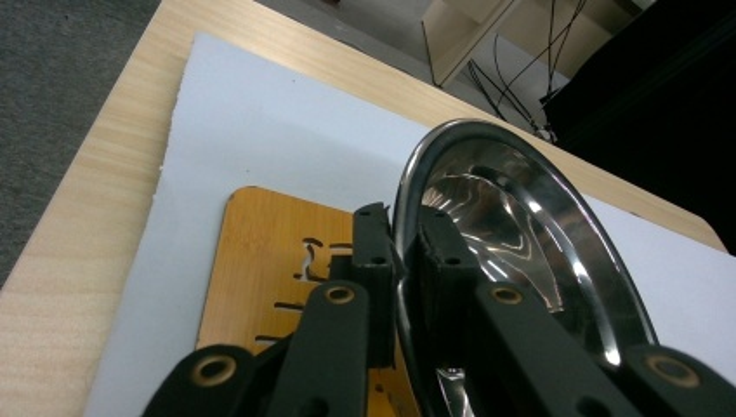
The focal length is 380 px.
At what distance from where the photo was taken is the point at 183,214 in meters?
0.167

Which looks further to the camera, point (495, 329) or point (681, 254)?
point (681, 254)

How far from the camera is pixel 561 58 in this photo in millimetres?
1604

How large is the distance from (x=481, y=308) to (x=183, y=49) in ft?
0.834

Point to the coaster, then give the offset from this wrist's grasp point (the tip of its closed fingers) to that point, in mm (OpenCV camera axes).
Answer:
(268, 261), offset (-55, 16, 58)

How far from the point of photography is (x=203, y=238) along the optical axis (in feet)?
0.544

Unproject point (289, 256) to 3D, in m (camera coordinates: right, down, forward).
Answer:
(-0.037, 0.022, 0.178)

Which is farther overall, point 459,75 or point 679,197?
point 459,75

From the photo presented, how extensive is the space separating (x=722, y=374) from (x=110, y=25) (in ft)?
4.514

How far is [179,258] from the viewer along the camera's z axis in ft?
0.514

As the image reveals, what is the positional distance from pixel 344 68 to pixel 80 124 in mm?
807

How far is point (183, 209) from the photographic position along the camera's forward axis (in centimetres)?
16.8

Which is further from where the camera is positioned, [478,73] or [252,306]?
[478,73]

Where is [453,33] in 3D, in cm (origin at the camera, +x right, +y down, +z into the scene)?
(40.2, -81.0, 173.1)

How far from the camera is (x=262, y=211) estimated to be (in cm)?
18.3

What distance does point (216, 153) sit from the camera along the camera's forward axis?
0.191 meters

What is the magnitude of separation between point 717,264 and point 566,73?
1435 millimetres

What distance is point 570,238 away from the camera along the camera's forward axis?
0.162 m

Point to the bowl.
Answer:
[521, 226]
